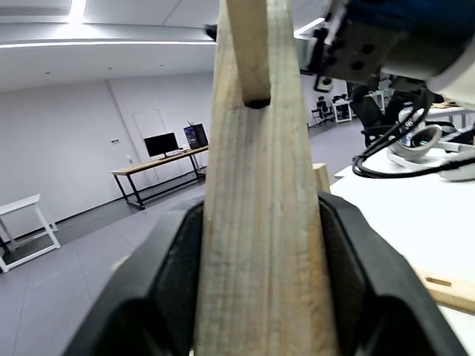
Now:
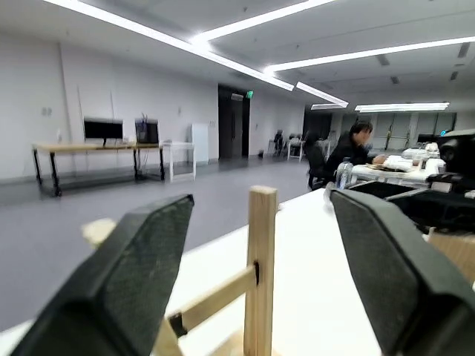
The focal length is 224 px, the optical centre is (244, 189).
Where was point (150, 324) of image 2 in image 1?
on the gripper
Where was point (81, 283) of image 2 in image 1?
on the gripper
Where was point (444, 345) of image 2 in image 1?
on the gripper
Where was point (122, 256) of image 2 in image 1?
on the gripper
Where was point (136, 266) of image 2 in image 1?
on the gripper
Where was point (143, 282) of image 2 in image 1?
on the gripper
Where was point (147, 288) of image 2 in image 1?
on the gripper
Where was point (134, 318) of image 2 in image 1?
on the gripper
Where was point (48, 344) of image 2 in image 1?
on the gripper
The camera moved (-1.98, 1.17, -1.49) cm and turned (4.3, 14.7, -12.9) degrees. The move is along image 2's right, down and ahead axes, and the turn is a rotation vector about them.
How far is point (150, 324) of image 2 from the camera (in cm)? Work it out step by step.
Same point in image 1: it moves with the camera, so can't triangulate
Estimated depth ≈ 6.4 cm
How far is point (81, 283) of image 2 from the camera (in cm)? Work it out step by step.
Same point in image 1: it moves with the camera, so can't triangulate
Estimated depth ≈ 4.8 cm
